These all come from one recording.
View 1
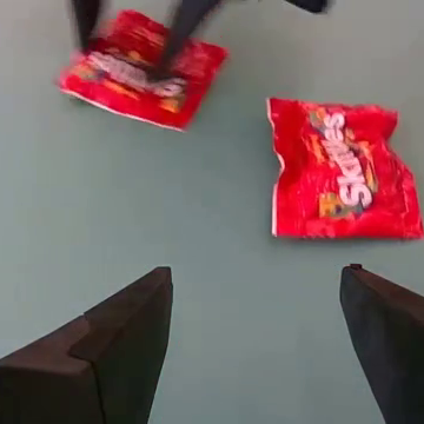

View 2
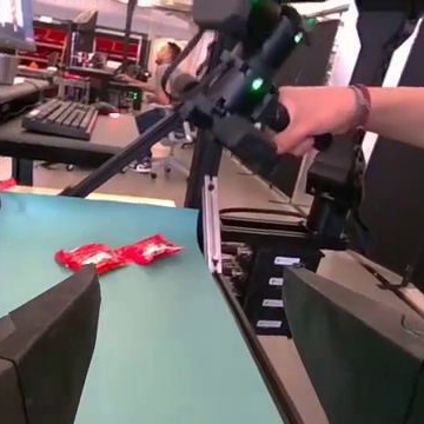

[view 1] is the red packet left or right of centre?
Left.
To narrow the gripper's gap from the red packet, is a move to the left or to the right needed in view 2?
Left.
